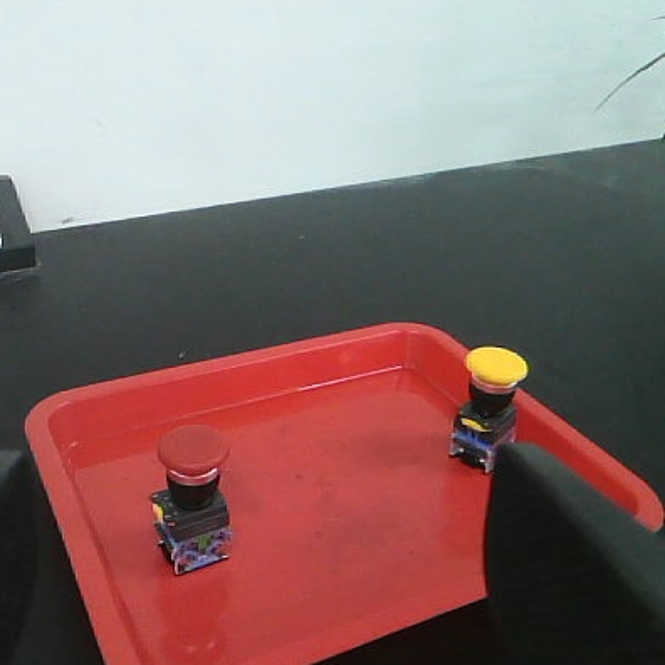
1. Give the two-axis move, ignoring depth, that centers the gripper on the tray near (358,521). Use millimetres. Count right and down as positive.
[+59, +241]
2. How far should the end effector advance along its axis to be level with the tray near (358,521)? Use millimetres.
318
